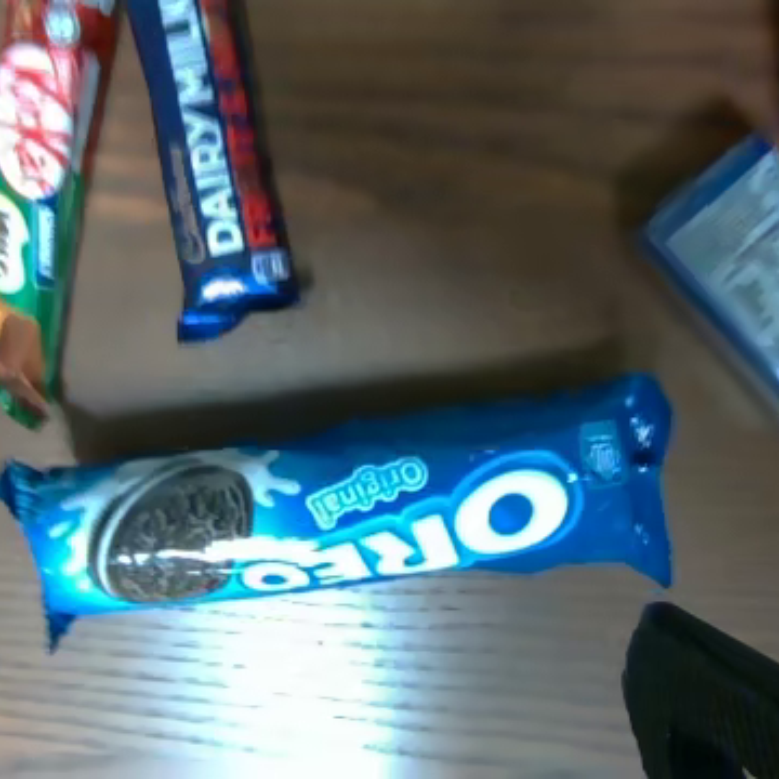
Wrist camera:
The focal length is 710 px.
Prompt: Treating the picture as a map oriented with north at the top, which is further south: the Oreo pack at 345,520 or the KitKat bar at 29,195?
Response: the Oreo pack

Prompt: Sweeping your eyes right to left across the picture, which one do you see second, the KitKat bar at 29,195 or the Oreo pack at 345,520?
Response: the KitKat bar

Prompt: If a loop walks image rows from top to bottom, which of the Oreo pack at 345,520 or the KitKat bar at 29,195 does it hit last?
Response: the Oreo pack

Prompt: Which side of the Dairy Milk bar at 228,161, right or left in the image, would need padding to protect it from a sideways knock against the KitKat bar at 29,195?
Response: left

